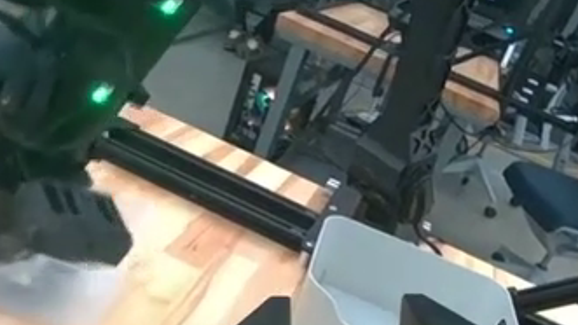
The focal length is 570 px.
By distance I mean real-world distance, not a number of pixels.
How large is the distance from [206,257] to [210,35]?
4588mm

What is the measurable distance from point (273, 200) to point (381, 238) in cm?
17.0

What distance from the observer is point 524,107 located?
2.025 meters

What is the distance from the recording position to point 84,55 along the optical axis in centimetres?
28.7

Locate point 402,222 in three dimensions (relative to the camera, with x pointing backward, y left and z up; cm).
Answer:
(-61.0, -12.4, -6.6)

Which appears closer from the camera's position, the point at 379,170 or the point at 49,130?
the point at 49,130

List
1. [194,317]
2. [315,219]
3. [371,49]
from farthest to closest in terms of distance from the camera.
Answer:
[371,49] > [315,219] > [194,317]

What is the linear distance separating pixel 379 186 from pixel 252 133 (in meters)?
2.130

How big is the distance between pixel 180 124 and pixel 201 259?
1.008ft

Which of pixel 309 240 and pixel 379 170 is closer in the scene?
pixel 379 170

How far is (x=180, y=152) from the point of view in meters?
0.713

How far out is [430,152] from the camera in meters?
0.571

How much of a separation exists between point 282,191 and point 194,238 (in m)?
0.177

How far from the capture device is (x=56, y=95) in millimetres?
290

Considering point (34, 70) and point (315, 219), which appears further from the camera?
point (315, 219)

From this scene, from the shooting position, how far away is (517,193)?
7.386 ft

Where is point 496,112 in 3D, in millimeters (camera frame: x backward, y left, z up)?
(-1750, -642, 152)

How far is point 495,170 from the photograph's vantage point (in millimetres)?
3152

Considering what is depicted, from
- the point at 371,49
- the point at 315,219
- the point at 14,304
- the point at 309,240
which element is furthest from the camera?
the point at 371,49

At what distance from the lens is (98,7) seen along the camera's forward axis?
0.916ft

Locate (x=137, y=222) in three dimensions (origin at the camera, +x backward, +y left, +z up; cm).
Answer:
(-58.5, 15.7, -6.3)

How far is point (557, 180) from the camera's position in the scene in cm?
234.6

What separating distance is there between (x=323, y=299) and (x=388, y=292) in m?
0.149
